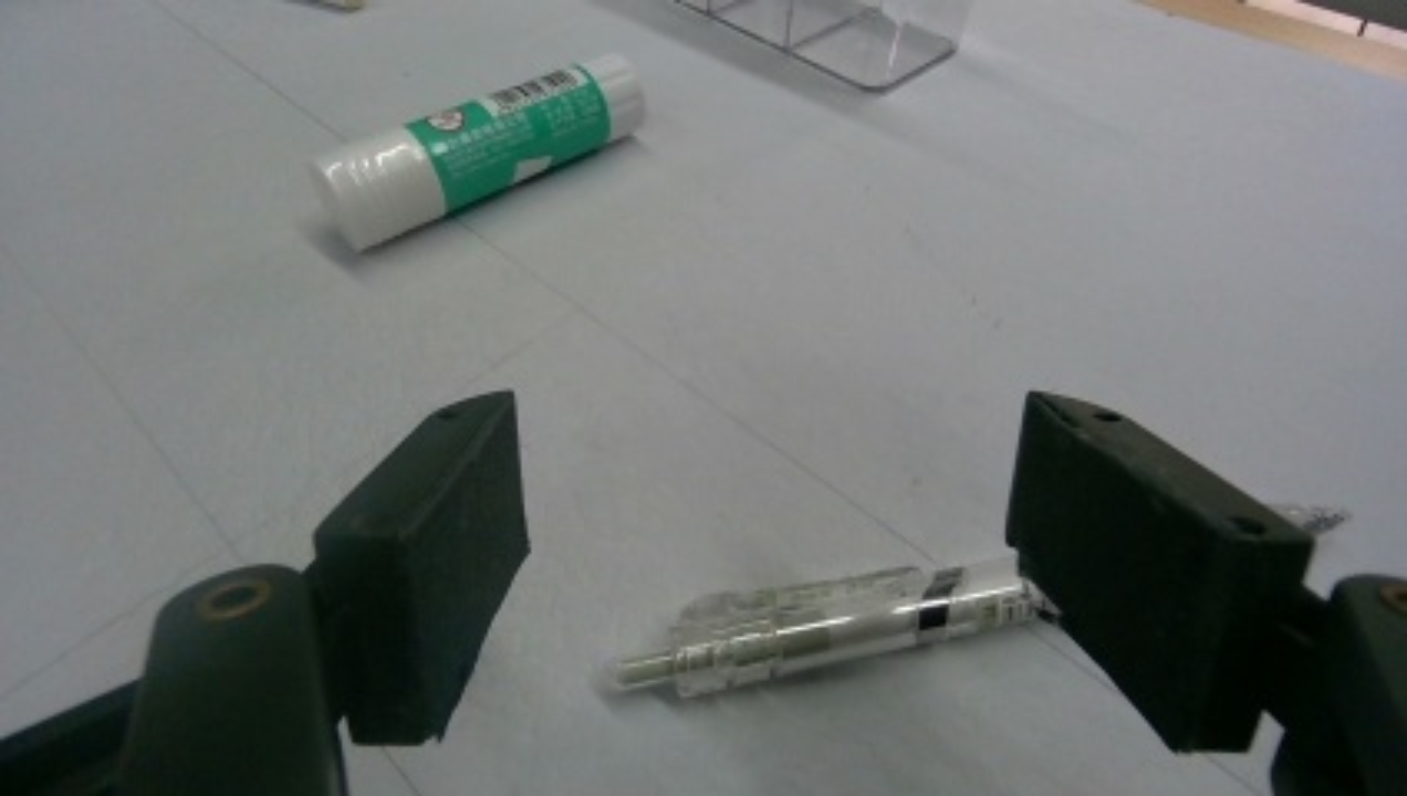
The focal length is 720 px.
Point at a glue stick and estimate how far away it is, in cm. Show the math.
Pixel: (413, 174)
Opposite edges: (327, 207), (639, 83)
Span in the image = √((639 − 327)² + (207 − 83)²) = 336 px
Real span ≈ 9.6 cm
Distance = focal length × real span / span in the image = 720 × 9.6 / 336 = 20.6 cm
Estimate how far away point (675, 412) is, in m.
0.165
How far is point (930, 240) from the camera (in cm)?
20.7
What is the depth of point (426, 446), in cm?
8.3
